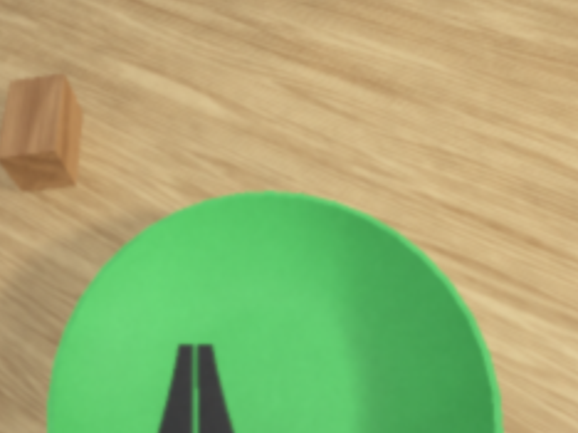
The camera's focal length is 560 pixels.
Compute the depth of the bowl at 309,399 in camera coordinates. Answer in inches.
roughly 10.6 inches
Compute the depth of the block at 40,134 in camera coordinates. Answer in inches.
roughly 12.2 inches
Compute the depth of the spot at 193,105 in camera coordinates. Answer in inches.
roughly 14.5 inches
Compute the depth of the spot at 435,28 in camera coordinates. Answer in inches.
roughly 15.8 inches
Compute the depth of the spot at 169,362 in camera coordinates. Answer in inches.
roughly 10.9 inches
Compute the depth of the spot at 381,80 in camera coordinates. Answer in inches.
roughly 14.8 inches
